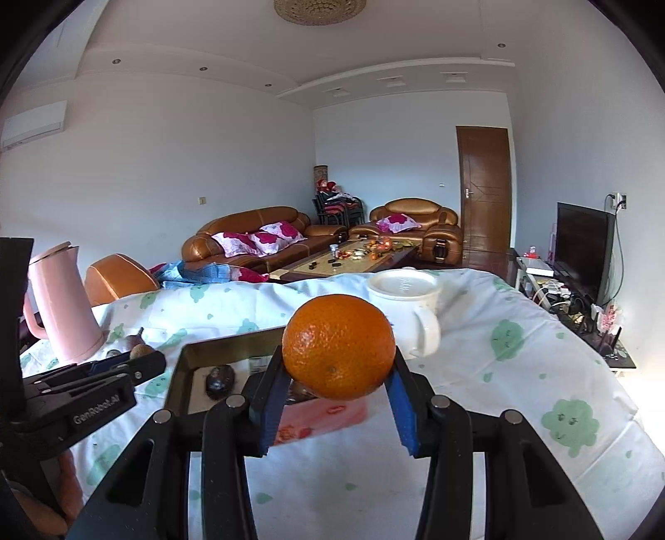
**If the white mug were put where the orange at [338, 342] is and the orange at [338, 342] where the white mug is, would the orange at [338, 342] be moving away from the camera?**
yes

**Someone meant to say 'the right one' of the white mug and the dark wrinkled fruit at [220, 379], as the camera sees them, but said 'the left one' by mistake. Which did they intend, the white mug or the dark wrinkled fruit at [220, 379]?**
the white mug

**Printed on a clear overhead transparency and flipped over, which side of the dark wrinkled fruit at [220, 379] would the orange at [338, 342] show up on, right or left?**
left

